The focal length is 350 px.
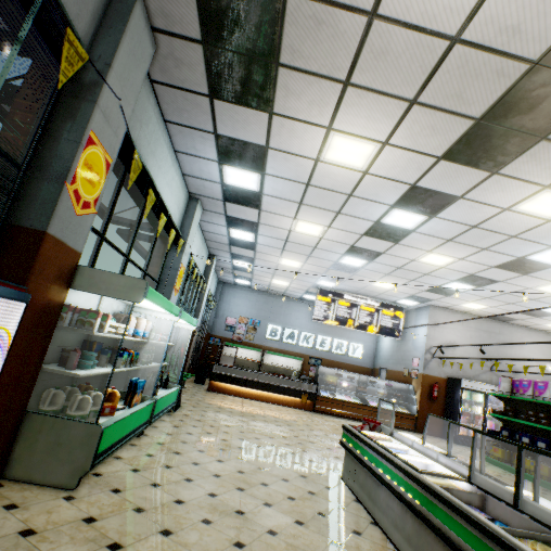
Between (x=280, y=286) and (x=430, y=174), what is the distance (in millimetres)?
11651

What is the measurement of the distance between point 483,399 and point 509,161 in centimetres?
1082

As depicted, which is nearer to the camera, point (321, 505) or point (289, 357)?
point (321, 505)

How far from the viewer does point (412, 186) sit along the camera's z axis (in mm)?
6114

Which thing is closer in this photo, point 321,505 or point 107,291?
point 107,291

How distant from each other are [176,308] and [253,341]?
1316 cm

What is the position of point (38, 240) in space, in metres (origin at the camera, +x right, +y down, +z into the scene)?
(-2.06, -0.30, 3.12)

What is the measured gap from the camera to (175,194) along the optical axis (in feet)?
24.7

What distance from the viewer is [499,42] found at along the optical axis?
11.1ft

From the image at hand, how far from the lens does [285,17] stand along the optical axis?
12.1 feet

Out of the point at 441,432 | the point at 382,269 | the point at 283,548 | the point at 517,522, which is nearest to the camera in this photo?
the point at 517,522

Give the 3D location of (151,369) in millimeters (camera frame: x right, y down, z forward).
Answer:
(-2766, 2108, 7856)

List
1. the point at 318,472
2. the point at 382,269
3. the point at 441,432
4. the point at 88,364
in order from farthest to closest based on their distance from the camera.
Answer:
the point at 441,432 > the point at 382,269 > the point at 318,472 > the point at 88,364

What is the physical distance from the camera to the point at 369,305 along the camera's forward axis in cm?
1502

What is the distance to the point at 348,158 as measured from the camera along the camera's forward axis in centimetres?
578

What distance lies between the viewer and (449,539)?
8.34ft

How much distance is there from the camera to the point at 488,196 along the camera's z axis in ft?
19.4

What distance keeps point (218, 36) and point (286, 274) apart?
34.9 ft

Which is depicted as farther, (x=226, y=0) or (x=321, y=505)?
(x=321, y=505)

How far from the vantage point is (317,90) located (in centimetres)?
453

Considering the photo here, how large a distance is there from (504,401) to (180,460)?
9.75 meters

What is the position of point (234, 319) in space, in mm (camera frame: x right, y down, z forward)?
(-2130, 2350, 18505)

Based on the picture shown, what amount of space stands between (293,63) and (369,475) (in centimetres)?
522
